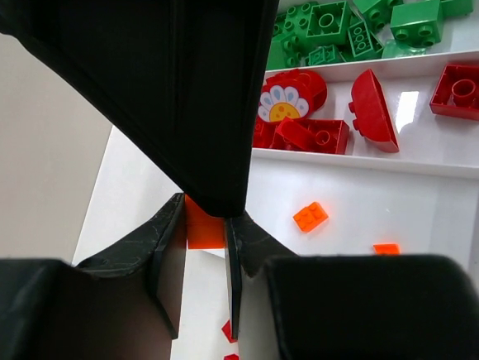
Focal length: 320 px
If a loop walks image rows from top to bottom, which of the bright orange lego at [312, 214] or the small dark red lego at [373, 123] does it hit last?
(a) the small dark red lego (b) the bright orange lego

b

If a robot asked for the leftmost of the orange brick at [391, 247] and the bright orange lego at [312, 214] picked the orange brick at [391, 247], did it make a mistake?
(a) yes (b) no

a

Moving sideways, through which edge could the bright orange lego at [312, 214] leave the frame only after the longer trip: left or right?
(a) right (b) left

b

If this photo were rotated a quarter turn anticlockwise, which part would the orange brick at [391, 247] end up in, top or bottom?
(a) top (b) bottom

a

Would the small dark red lego at [373, 123] be right of centre in a horizontally flipped copy of this image?
(a) yes (b) no

b

Moving the small dark red lego at [373, 123] the least distance sideways to touch a side border, which border, left or right, would it touch?
(a) right (b) left

a

